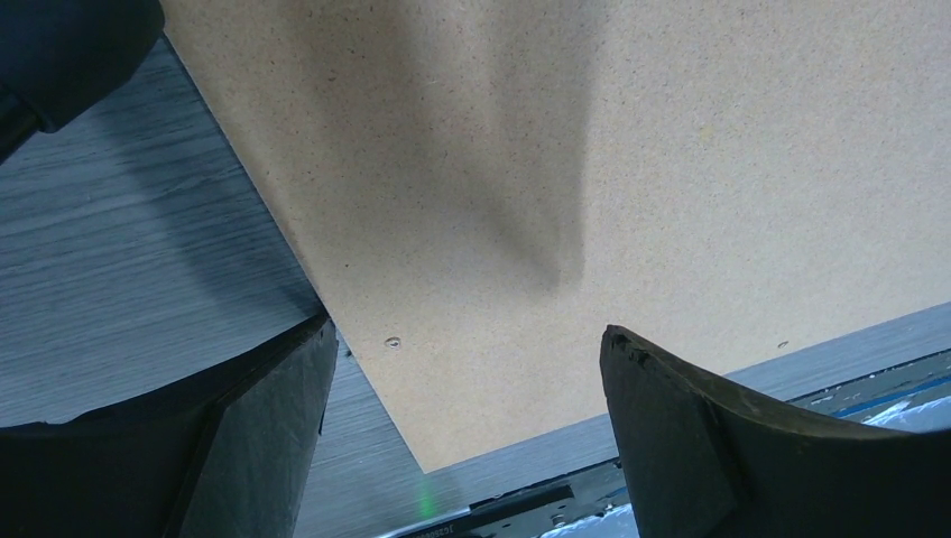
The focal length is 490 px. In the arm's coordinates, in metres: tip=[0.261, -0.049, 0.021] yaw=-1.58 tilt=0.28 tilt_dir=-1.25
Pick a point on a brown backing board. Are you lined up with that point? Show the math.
Brown backing board: pixel (546, 170)
Going straight down, the gripper lands at: (454, 297)
Offset right in the image ≈ 0.026 m
Offset up in the image ≈ 0.045 m
Image right, in the arm's axes = (cos(yaw), sin(yaw)) = (cos(-1.58), sin(-1.58)) = (-0.009, -1.000)
Image up, in the arm's axes = (-sin(yaw), cos(yaw)) = (1.000, -0.009)
Move = offset right × image right + offset up × image up = 0.026 × (-0.009, -1.000) + 0.045 × (1.000, -0.009) = (0.045, -0.026) m
Goal = tip + move = (0.261, -0.049) + (0.045, -0.026) = (0.306, -0.075) m
Distance to move = √(0.045² + (-0.026)²) = 0.052 m
Lined up (within 0.02 m)? 0.052 ≥ 0.02, so no
